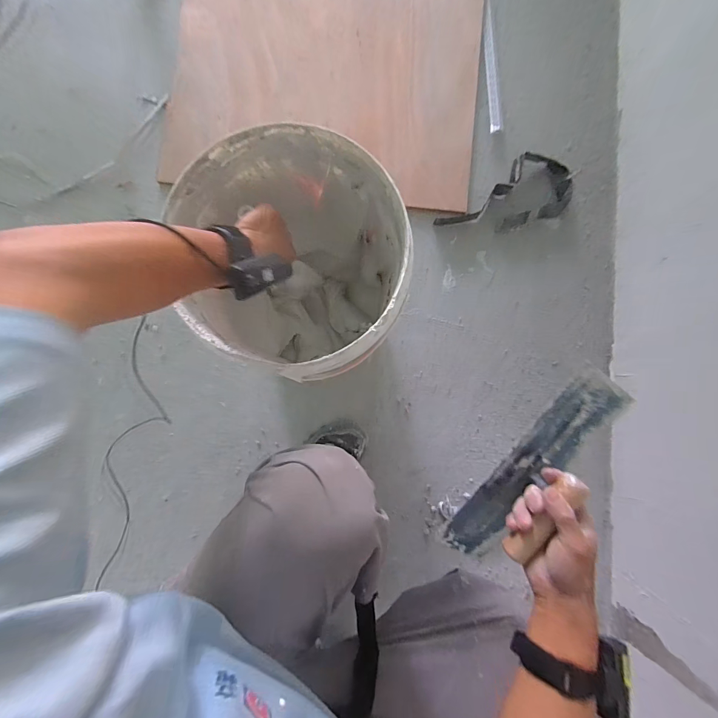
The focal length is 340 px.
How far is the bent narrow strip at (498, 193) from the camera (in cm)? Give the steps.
Endpoints: (433, 223), (572, 175)
Actual span ≈ 33.2 cm
Span in the image = √((572 − 433)² + (223 − 175)²) = 147 px
Depth = focal length × actual span / span in the image = 340 × 33.2 / 147 = 76.8 cm
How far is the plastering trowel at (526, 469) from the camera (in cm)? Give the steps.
Endpoints: (612, 381), (449, 546)
Actual span ≈ 28.3 cm
Span in the image = √((612 − 449)² + (546 − 381)²) = 232 px
Depth = focal length × actual span / span in the image = 340 × 28.3 / 232 = 41.5 cm
